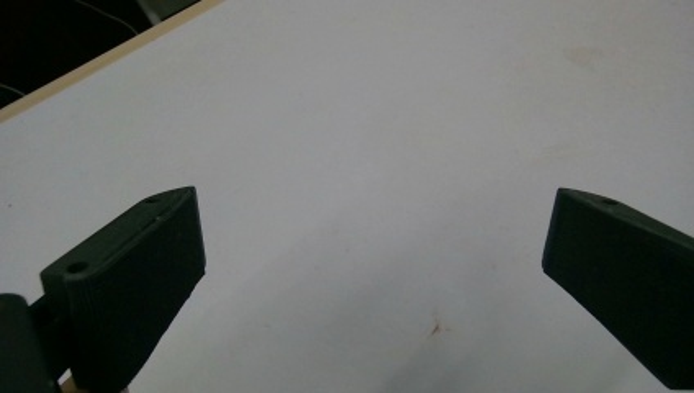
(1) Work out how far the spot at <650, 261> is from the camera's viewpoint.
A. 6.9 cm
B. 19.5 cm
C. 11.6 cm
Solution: A
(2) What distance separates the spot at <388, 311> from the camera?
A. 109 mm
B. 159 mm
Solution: B
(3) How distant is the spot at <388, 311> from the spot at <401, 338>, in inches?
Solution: 0.5 in.
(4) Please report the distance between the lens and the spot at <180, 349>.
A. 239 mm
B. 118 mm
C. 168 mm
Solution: C
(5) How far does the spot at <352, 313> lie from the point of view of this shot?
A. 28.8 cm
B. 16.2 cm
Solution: B
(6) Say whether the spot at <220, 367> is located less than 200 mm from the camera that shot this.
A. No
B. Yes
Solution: B
